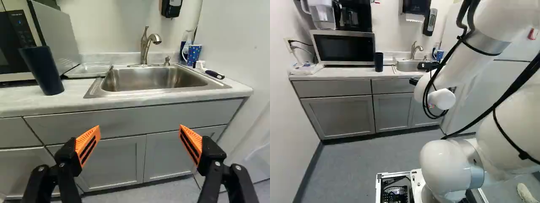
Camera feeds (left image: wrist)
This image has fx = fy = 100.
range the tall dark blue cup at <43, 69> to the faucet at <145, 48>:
59.7 centimetres
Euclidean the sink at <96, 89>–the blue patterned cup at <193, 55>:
74.3 centimetres
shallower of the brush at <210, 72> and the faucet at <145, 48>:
The brush
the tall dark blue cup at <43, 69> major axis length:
17.0 centimetres
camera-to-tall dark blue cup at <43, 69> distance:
34.3 centimetres
